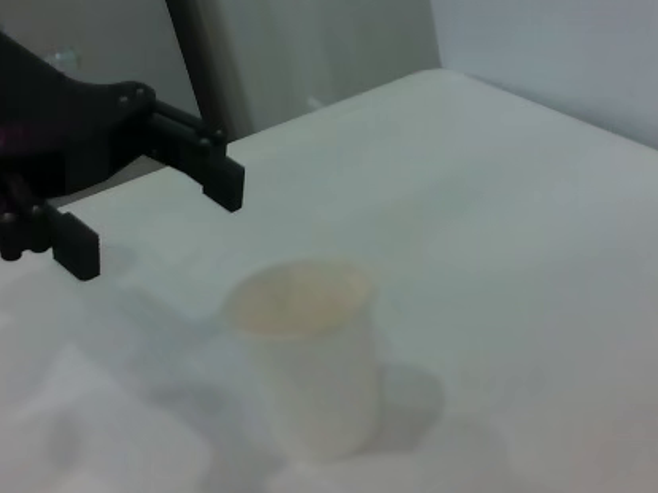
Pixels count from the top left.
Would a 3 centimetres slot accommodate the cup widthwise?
nope
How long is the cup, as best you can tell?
10 centimetres
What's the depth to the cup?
44 centimetres
